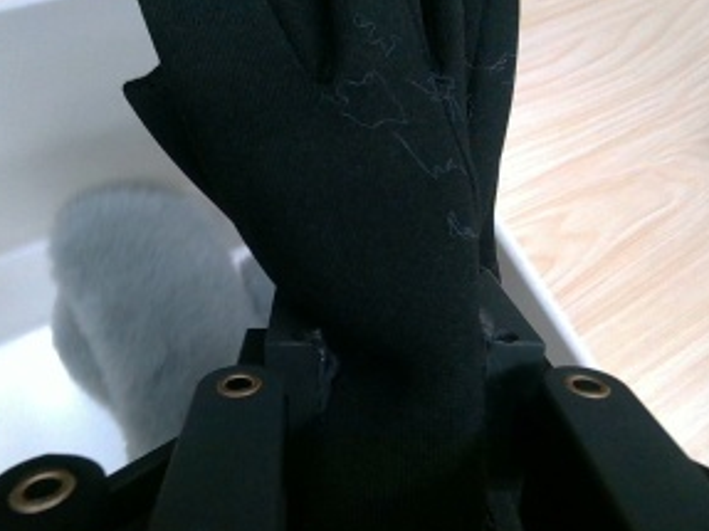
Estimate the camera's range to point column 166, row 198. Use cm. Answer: 23cm.
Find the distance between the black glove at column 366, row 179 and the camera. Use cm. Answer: 9cm.
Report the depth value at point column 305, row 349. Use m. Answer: 0.08m.
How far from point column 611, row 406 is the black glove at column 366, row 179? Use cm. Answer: 5cm.
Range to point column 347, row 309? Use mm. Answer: 85mm.
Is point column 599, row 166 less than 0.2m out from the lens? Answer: No.
